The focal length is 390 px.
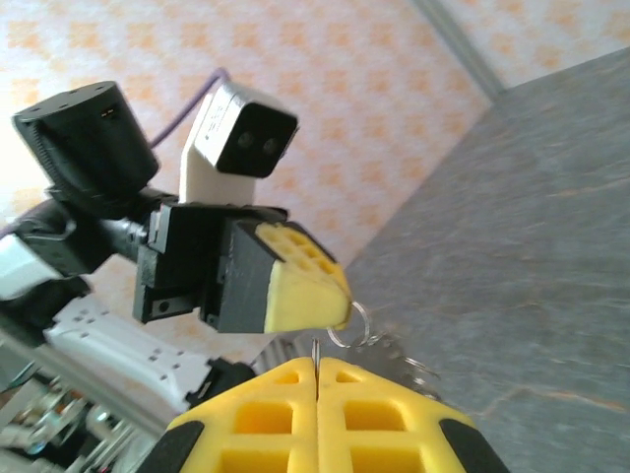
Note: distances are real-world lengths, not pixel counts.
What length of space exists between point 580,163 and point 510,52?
40.5 centimetres

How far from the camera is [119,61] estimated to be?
2.273ft

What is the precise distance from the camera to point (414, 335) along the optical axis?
48.2cm

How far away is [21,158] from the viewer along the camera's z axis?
675 millimetres

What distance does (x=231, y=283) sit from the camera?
7.53 inches

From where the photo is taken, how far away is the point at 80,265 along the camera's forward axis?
0.936 feet

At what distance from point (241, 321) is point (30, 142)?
0.157 meters

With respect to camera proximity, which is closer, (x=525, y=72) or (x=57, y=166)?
(x=57, y=166)

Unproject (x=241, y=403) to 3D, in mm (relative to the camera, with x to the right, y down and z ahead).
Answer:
(-14, 31, 70)

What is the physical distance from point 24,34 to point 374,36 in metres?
0.642

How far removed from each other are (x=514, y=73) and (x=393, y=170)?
32.1 cm

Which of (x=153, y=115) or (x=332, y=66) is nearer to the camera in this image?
(x=153, y=115)

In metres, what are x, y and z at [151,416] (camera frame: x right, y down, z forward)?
(-0.339, 0.370, 0.771)

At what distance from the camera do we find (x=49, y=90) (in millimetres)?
673

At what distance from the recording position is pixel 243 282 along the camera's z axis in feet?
0.611

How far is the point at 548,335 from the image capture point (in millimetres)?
342

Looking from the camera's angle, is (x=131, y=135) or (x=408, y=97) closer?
(x=131, y=135)
